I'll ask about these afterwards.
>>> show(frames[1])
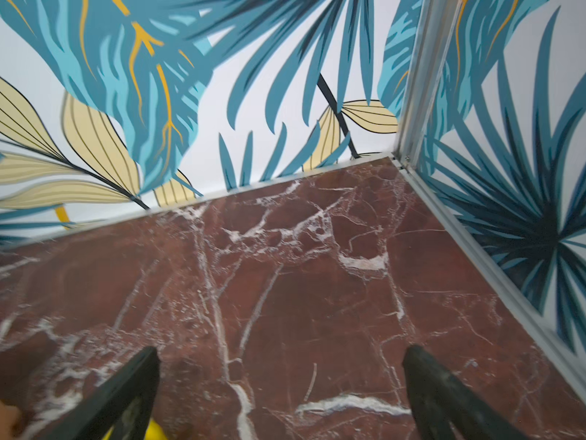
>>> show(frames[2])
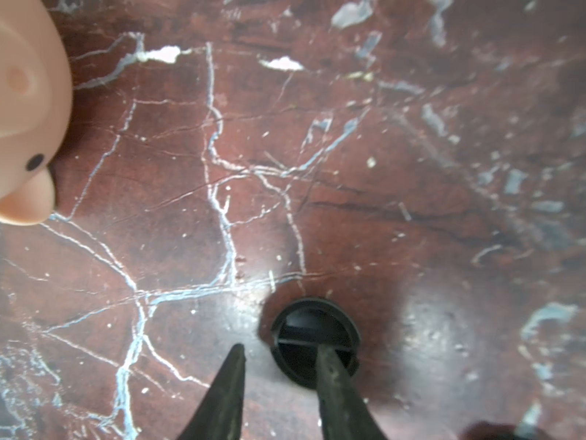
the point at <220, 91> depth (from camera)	9.8 cm
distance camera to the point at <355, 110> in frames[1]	44.8 cm
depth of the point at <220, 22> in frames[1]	32.5 cm
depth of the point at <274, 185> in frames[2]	9.9 cm
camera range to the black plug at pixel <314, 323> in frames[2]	10.1 cm
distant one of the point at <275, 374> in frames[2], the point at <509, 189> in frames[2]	the point at <275, 374> in frames[2]
